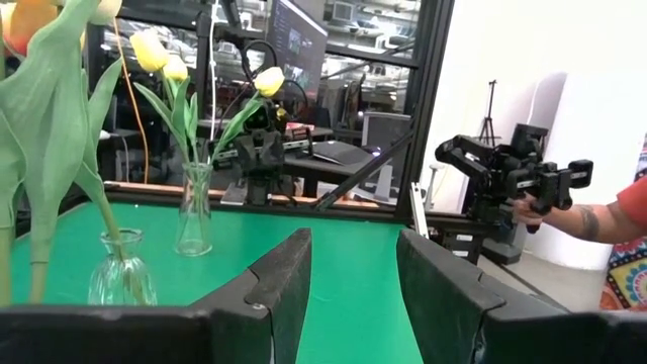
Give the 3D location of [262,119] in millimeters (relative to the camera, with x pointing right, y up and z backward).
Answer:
(-121, 123, -617)

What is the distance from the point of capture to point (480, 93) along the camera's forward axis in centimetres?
315.3

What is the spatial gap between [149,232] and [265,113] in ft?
0.98

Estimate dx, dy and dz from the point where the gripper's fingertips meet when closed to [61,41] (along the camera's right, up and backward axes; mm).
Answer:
(-120, 78, -25)

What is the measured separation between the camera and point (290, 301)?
7.1 cm

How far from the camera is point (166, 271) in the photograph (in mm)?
467

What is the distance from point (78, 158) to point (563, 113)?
3723 millimetres

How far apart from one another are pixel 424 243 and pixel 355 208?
759 millimetres

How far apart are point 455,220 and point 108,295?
0.76m

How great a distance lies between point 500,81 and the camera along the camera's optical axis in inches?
121.90

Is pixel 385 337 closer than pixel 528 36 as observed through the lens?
Yes

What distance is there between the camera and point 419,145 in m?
0.79

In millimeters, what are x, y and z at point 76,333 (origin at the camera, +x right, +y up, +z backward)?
(-27, -16, -35)

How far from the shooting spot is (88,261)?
0.47m

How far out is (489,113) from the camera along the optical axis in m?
3.19

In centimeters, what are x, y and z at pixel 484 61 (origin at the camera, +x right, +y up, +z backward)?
(148.8, 116.7, -306.0)

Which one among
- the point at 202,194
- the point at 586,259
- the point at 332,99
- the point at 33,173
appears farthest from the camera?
the point at 332,99

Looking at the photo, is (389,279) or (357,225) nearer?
(389,279)

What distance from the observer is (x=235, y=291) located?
0.208 ft

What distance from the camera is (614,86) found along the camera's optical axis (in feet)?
8.82

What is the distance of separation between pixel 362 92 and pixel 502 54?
1433mm

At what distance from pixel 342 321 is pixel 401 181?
19.42 inches

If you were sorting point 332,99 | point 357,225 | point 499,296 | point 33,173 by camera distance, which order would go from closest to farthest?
point 499,296
point 33,173
point 357,225
point 332,99

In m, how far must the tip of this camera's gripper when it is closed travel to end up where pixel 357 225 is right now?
0.66

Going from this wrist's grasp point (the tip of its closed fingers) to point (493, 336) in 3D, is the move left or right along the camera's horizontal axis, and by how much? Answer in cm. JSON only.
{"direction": "right", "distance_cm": 1.8}

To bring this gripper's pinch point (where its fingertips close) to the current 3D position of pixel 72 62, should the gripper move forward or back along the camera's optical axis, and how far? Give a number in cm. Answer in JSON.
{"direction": "forward", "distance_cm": 3.3}

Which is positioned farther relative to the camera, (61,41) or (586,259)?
(586,259)
